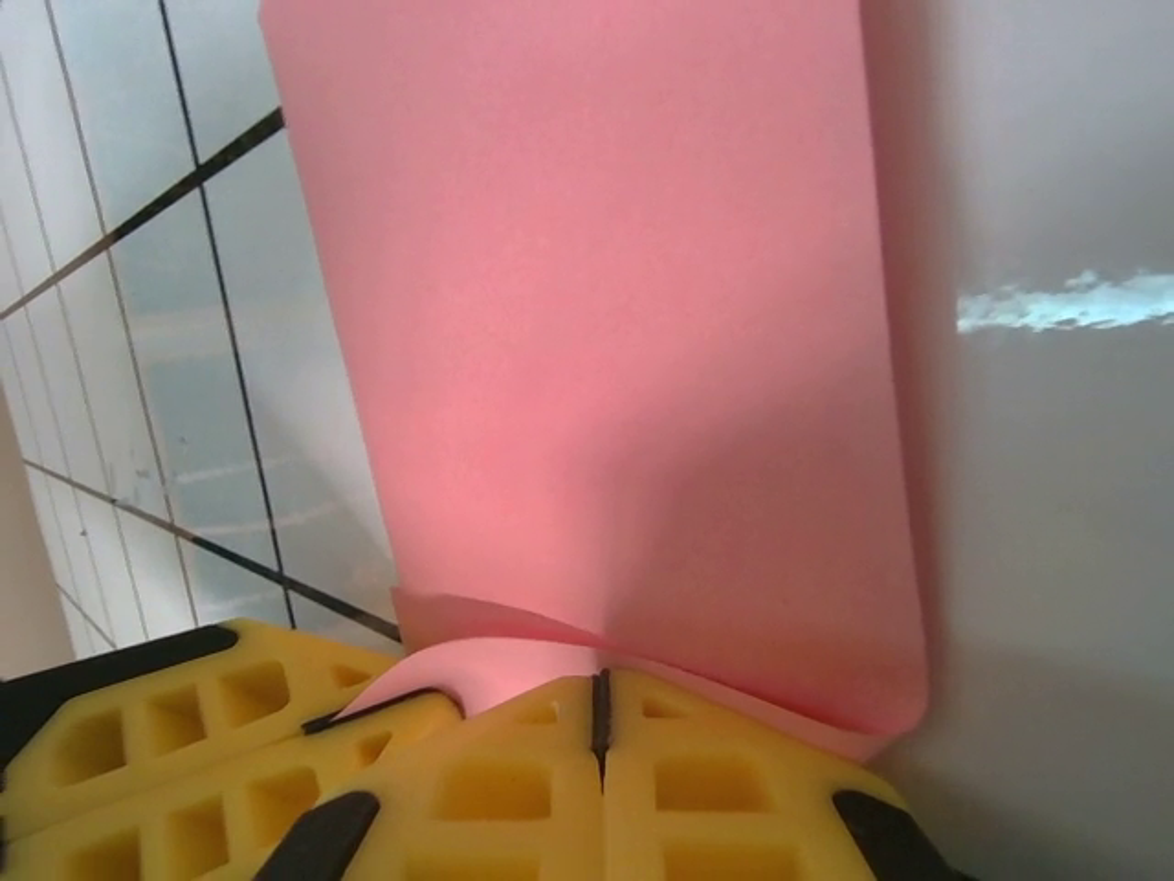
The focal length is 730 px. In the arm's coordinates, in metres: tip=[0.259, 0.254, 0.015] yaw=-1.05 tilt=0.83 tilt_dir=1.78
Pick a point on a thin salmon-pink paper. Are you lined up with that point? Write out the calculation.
Thin salmon-pink paper: pixel (593, 211)
Going straight down, the gripper lands at: (632, 697)
Error right in the picture ≈ -0.002 m
Error up in the picture ≈ 0.062 m
Picture right, in the arm's axes = (cos(yaw), sin(yaw)) = (cos(-1.05), sin(-1.05)) = (0.498, -0.867)
Picture up, in the arm's axes = (-sin(yaw), cos(yaw)) = (0.867, 0.498)
Move = error right · picture right + error up · picture up = -0.002 · (0.498, -0.867) + 0.062 · (0.867, 0.498) = (0.053, 0.033) m
Target = tip + move = (0.259, 0.254) + (0.053, 0.033) = (0.312, 0.287) m
Length of the move = √(0.053² + 0.033²) = 0.062 m
Lined up (within 0.02 m)? 0.062 ≥ 0.02, so no
